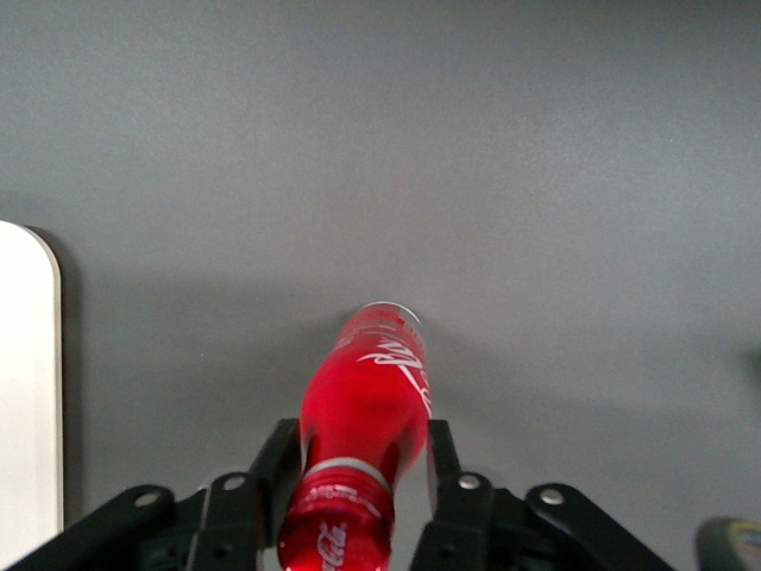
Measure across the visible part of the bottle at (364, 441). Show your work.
Physical size ≈ 4.0 cm
Edge pixels: (300, 429), (418, 451)
Apparent size = √((418 - 300)² + (451 - 429)²) = 120 px
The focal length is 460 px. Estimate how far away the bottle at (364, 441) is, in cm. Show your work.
Distance from the camera = focal length · physical size / apparent size = 460 · 4.0 / 120 = 15.3 cm
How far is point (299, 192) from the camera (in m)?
0.28
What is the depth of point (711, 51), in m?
0.26
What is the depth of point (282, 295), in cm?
28.9
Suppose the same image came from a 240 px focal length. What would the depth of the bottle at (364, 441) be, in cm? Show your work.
Distance from the camera = focal length · physical size / apparent size = 240 · 4.0 / 120 = 8.0 cm
